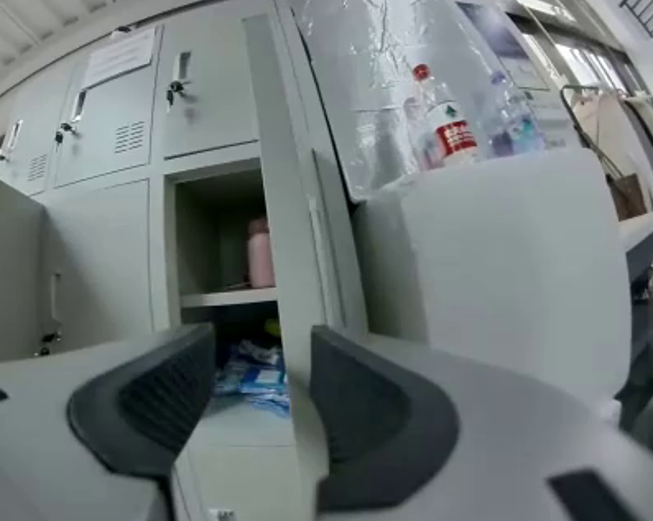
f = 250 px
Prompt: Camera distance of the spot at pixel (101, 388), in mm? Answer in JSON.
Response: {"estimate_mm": 42}

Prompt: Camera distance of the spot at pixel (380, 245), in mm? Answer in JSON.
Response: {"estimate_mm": 394}

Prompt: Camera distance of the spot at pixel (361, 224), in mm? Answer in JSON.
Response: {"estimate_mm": 423}

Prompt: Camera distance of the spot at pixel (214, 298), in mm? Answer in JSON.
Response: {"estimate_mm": 389}

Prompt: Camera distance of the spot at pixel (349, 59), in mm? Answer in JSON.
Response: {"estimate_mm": 448}

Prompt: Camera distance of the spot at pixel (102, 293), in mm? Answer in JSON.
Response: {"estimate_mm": 318}

